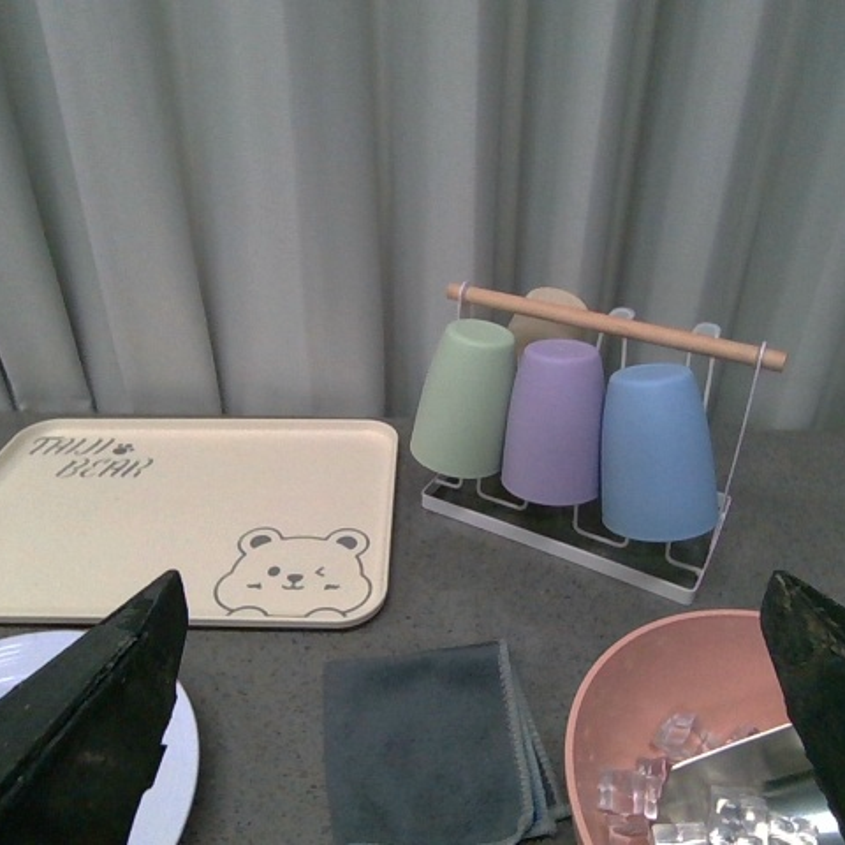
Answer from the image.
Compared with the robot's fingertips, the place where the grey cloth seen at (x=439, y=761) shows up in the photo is lower.
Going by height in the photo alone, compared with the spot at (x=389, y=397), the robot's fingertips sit lower.
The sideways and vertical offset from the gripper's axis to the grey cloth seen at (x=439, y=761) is 1 centimetre to the right and 29 centimetres down.
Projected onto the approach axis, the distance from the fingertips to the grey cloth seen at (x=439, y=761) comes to 17 centimetres.
